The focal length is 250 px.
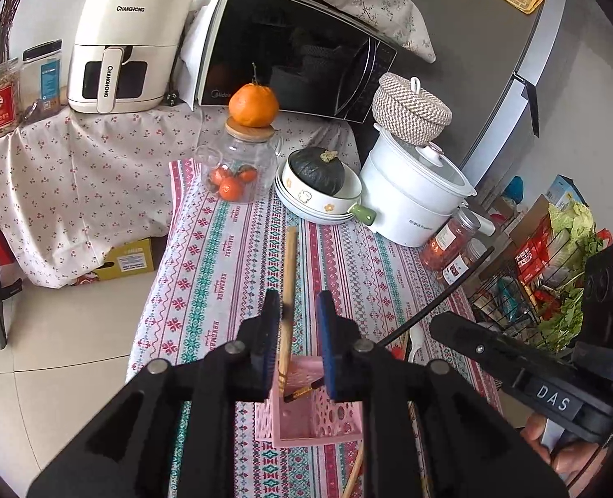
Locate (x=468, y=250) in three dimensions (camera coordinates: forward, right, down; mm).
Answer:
(411, 309, 7)

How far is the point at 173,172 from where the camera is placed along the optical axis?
0.459 m

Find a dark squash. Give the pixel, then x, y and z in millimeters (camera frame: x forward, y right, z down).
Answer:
(319, 186), at (405, 22, -102)

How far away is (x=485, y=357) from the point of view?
10.5 centimetres

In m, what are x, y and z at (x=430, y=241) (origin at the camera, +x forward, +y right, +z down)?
(0.500, 0.267, -0.013)

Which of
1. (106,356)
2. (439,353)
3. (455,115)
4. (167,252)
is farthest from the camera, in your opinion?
(455,115)

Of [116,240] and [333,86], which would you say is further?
[333,86]

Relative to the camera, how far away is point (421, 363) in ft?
1.104

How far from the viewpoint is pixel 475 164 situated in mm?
552

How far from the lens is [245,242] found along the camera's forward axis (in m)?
0.368

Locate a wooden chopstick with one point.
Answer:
(289,289)

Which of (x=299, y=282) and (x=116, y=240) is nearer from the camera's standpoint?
(x=299, y=282)

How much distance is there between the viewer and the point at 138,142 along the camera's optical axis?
387 mm

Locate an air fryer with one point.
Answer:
[124,46]

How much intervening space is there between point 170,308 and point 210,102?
0.355 metres

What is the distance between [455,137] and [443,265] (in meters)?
0.386

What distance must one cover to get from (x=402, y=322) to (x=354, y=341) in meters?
0.343

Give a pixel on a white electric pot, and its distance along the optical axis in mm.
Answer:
[411, 194], 413 mm

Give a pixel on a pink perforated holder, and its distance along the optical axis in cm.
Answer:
[309, 412], 24.4 cm

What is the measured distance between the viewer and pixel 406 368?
2.63 inches

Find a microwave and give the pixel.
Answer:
(293, 54)

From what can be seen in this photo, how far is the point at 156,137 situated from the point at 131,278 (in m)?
0.370

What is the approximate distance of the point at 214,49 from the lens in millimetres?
300
